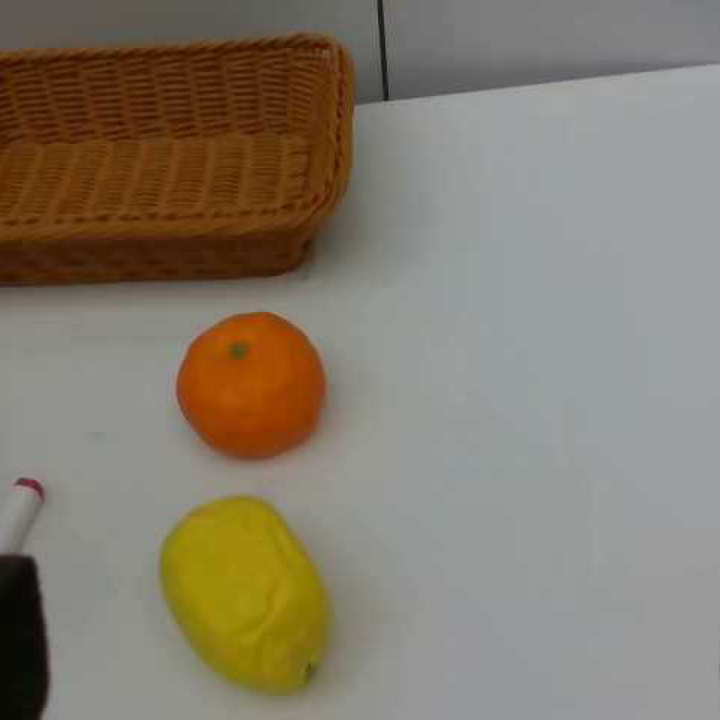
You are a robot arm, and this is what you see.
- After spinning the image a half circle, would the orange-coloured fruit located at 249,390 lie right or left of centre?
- right
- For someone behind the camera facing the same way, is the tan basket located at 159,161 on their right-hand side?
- no
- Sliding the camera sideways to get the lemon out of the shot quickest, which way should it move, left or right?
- right
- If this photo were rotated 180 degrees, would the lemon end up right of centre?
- yes
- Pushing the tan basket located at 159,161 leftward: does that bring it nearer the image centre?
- no
